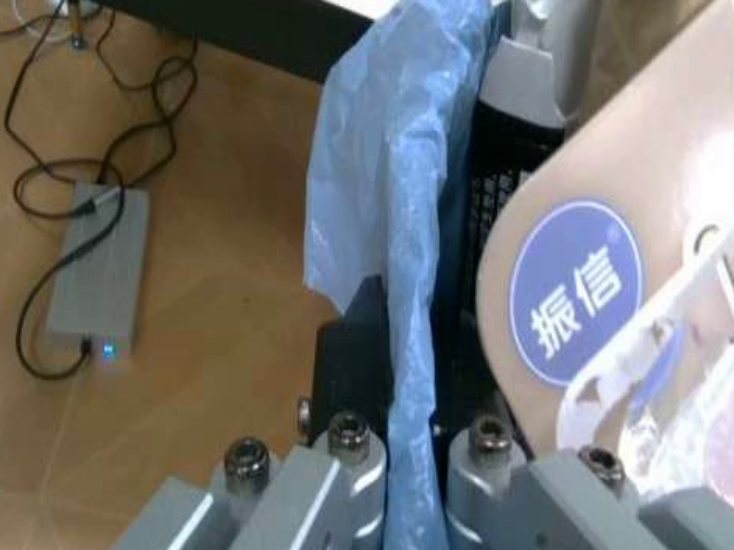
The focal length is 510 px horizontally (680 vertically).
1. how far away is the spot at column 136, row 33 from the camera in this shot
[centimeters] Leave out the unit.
122.8
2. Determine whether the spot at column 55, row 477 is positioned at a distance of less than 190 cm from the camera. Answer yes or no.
yes
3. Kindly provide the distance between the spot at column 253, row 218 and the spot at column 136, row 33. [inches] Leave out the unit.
18.9
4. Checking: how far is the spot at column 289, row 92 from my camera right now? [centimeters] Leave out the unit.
130.2
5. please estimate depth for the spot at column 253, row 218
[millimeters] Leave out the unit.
1110
